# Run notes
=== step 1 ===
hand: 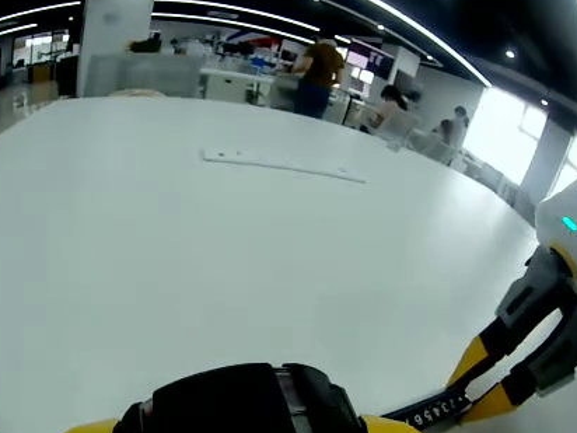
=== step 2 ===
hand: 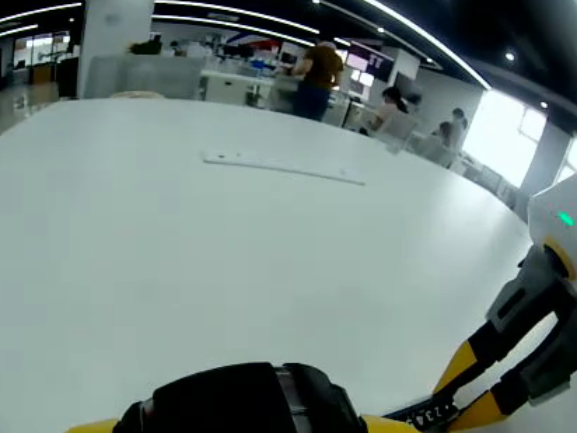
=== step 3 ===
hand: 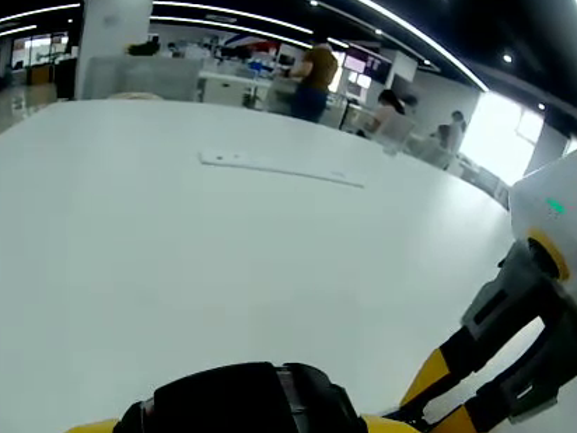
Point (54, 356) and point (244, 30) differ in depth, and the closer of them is point (54, 356).
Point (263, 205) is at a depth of 14.2 inches.
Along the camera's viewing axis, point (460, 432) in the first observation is 5.9 inches out.
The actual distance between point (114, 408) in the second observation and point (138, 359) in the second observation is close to 1.4 inches.
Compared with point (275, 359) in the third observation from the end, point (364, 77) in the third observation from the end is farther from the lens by 133.0 inches.
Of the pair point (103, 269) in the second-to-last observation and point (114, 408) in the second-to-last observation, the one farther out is point (103, 269) in the second-to-last observation.
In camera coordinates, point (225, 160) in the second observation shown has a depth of 17.8 inches.
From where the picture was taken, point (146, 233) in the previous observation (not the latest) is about 9.6 inches away.
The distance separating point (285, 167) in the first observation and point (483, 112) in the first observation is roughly 229.8 inches.
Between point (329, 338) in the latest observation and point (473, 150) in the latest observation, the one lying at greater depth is point (473, 150) in the latest observation.
